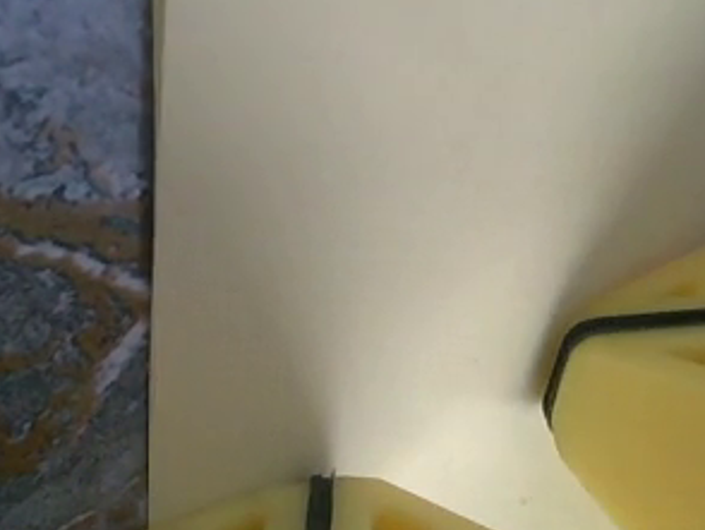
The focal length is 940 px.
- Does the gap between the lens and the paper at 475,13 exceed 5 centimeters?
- yes
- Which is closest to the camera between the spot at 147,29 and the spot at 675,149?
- the spot at 147,29
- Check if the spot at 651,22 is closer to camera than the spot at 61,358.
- no
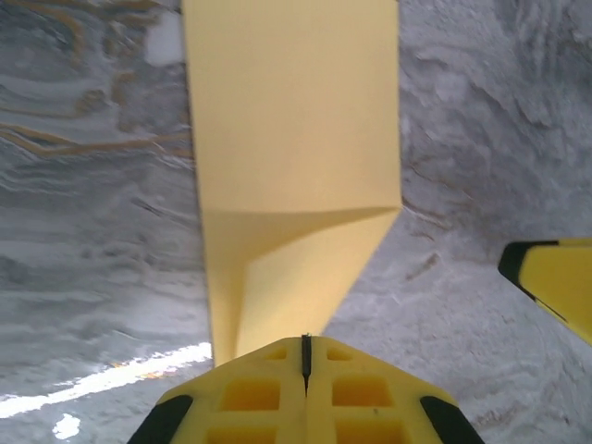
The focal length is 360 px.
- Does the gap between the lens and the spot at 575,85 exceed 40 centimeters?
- no
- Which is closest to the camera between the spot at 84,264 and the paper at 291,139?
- the spot at 84,264
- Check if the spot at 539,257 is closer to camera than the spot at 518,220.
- yes
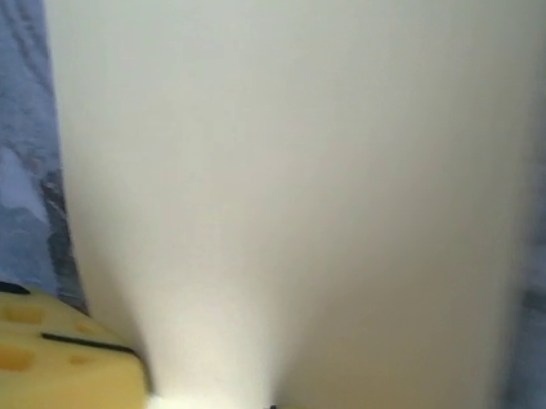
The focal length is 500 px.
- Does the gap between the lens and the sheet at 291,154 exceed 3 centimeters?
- yes
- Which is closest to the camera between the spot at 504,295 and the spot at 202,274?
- the spot at 504,295
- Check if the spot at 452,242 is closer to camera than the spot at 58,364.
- yes
